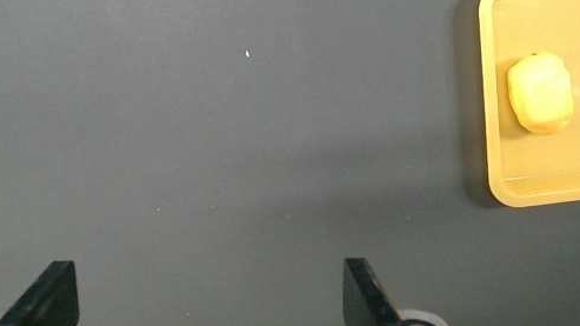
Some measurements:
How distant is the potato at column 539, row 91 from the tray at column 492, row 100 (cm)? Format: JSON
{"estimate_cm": 4.5}
